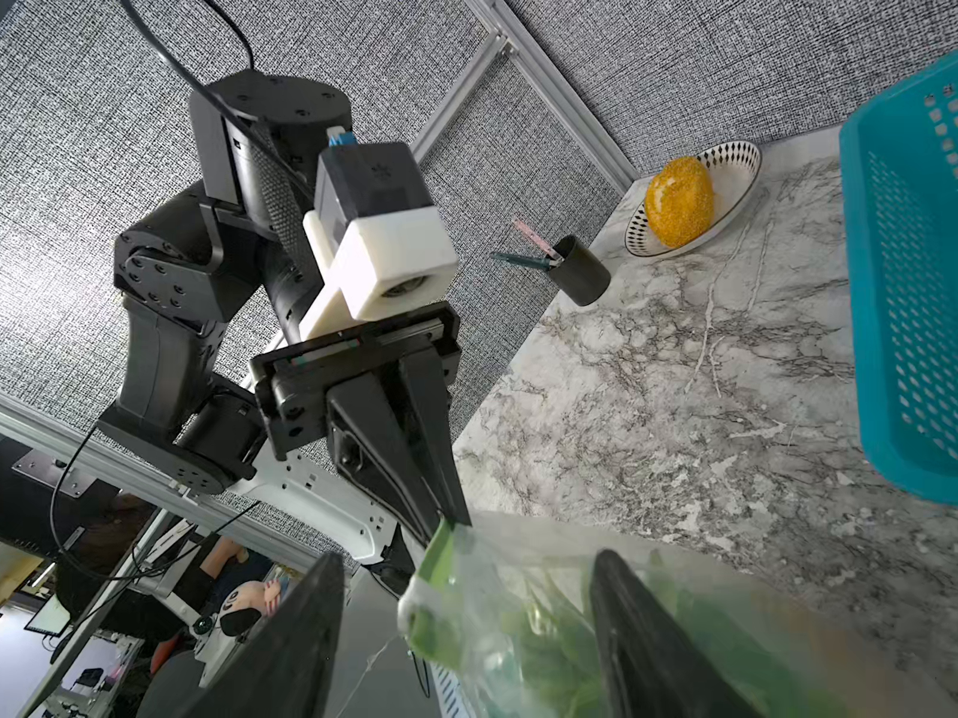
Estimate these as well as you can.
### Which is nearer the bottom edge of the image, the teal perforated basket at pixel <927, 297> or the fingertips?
The fingertips are nearer the bottom of the image than the teal perforated basket at pixel <927, 297>.

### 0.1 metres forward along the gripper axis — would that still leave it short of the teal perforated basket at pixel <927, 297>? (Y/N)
Y.

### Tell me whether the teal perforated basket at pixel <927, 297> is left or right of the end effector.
It's right for the teal perforated basket at pixel <927, 297>.

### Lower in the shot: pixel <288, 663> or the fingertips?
Pixel <288, 663> is lower in the shot.

